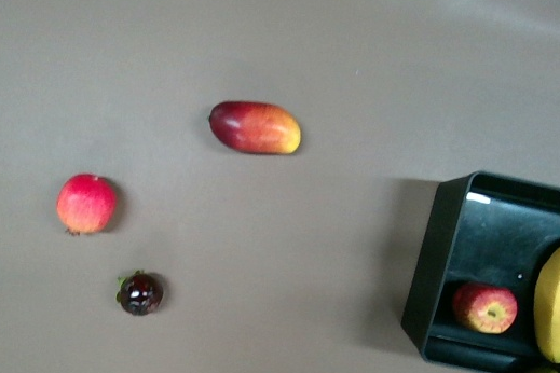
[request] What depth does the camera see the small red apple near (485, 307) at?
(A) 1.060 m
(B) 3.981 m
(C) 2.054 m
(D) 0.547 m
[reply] D
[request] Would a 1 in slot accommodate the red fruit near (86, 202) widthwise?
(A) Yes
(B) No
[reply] B
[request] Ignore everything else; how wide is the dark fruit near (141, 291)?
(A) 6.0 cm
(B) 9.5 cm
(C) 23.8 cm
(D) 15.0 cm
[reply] A
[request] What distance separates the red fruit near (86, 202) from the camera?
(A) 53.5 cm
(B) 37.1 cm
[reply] A
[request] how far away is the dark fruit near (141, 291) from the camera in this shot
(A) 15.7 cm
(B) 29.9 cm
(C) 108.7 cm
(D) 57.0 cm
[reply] D
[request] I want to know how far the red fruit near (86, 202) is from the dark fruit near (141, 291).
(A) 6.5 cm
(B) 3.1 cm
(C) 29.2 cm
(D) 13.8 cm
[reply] D
